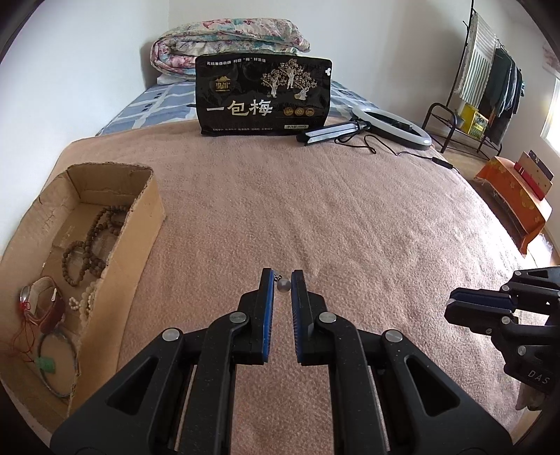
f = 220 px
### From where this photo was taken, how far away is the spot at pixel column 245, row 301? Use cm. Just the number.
9.4

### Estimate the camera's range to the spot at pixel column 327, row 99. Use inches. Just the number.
13.6

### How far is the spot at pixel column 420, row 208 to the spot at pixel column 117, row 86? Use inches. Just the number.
36.7

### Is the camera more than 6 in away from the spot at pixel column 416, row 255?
yes

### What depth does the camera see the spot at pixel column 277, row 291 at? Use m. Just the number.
0.181

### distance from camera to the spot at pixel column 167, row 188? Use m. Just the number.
0.255

